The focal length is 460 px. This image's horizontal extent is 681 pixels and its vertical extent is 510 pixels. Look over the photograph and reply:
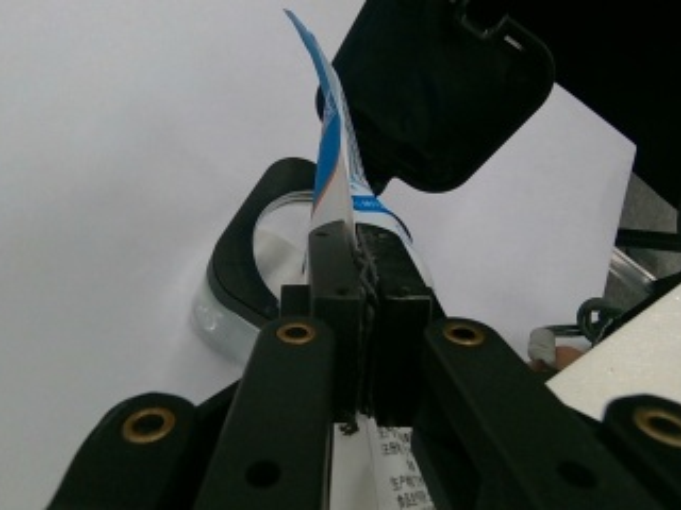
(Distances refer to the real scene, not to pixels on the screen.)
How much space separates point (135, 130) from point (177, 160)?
31mm

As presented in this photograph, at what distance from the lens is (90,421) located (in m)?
0.199

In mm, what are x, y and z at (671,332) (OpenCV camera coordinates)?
(70, 16, 103)

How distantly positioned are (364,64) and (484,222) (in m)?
0.199

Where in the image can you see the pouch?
(335, 177)

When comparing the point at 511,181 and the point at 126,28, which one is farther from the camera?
the point at 511,181

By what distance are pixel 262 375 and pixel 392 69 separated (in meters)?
0.146

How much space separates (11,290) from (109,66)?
150mm

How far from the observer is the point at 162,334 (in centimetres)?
22.6

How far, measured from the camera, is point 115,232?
23.6 centimetres

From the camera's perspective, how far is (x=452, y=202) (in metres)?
0.342

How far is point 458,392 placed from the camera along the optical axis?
65 millimetres

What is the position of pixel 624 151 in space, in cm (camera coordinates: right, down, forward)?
(26.6, -9.7, 45.5)

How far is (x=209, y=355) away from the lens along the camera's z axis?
0.232m

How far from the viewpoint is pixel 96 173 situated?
0.245 meters

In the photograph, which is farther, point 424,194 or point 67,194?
point 424,194

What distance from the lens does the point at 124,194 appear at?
0.809 feet

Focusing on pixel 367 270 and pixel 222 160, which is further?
pixel 222 160
